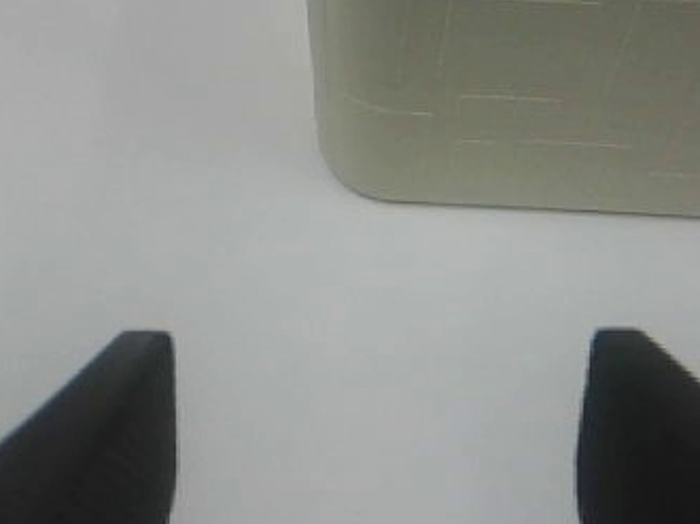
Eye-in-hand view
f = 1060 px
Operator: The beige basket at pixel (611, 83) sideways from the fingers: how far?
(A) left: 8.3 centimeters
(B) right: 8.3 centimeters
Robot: B
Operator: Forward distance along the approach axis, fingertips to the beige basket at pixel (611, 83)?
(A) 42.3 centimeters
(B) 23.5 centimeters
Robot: B
